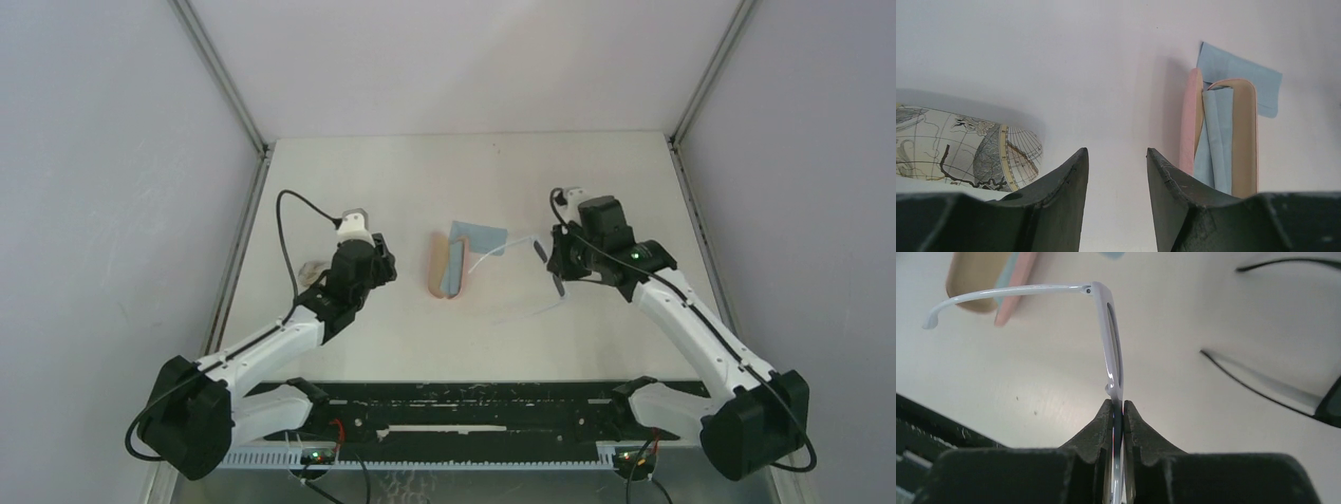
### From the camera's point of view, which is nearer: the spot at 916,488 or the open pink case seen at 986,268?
the open pink case seen at 986,268

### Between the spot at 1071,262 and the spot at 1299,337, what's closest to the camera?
the spot at 1299,337

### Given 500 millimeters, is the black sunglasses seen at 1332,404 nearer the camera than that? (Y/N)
Y

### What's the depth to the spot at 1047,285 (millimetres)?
290 millimeters

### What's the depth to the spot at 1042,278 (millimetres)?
303 millimeters

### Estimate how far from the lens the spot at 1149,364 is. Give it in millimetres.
289 millimeters

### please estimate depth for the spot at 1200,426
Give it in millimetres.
288 millimeters

